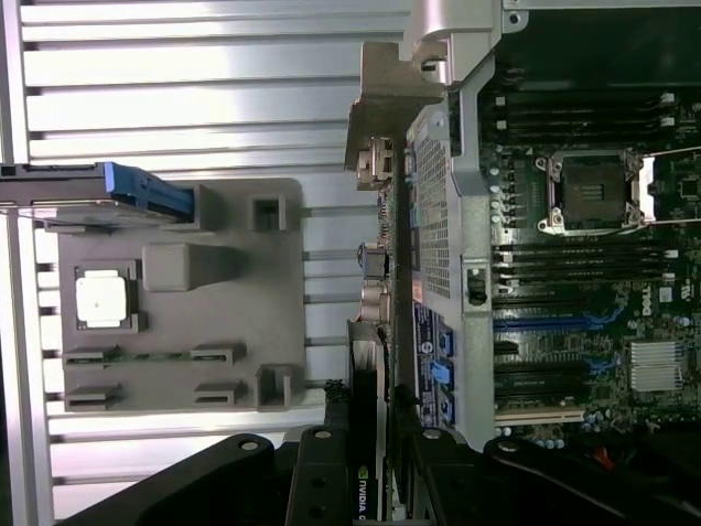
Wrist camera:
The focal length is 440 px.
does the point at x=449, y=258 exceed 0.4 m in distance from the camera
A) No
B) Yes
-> A
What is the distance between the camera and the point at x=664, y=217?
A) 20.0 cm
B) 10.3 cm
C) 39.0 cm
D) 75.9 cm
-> C
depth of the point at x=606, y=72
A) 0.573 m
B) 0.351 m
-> B
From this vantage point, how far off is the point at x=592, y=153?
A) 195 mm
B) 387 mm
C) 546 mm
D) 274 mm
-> B
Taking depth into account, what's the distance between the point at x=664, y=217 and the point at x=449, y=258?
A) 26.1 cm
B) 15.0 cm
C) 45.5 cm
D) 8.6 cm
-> A
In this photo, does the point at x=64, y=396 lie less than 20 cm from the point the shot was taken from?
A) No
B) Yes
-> A
